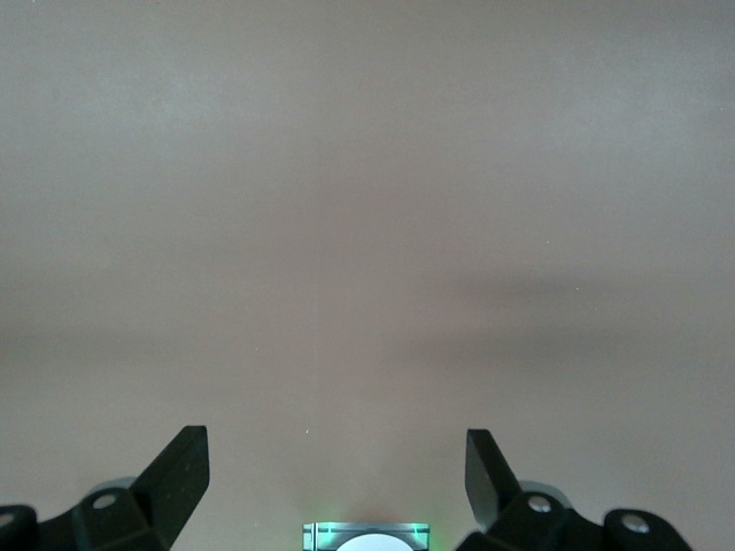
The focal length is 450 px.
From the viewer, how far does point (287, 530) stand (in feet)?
2.229

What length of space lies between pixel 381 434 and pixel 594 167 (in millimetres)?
465

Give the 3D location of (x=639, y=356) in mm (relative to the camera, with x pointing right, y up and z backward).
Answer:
(383, -113, -628)

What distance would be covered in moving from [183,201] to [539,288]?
1.573 feet

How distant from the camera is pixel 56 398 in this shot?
0.615m

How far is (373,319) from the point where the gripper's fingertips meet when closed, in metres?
0.440

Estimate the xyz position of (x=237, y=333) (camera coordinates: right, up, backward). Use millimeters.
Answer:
(-181, -76, -602)

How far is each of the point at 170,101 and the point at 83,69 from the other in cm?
10.5

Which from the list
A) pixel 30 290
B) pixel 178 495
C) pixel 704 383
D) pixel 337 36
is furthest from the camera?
pixel 704 383

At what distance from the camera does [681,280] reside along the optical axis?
604mm

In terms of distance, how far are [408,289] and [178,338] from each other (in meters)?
0.318

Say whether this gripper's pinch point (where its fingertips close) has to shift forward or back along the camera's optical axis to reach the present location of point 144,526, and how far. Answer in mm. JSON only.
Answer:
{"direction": "back", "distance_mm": 61}

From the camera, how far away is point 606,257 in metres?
0.593

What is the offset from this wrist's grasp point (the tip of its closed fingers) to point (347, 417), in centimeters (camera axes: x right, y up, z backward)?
(-2.2, -14.1, -47.3)

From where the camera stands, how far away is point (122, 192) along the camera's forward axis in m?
0.553

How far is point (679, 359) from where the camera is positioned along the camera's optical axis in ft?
2.072

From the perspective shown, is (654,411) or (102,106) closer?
(102,106)

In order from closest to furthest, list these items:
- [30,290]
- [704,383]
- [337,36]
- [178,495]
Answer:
[178,495], [337,36], [30,290], [704,383]

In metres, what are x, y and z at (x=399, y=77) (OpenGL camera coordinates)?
(0.034, 0.240, -0.532)

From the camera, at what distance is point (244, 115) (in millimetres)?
536

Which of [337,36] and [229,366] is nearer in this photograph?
[337,36]

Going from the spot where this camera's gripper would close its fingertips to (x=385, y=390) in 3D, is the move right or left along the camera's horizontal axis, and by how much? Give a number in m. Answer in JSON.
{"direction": "right", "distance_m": 0.032}

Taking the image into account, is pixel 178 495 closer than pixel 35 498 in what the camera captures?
Yes

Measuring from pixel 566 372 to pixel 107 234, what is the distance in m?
0.649

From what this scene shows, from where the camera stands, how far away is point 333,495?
667 millimetres

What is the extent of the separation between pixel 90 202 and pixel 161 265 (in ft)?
0.377

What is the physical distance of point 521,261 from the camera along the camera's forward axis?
1.938 feet
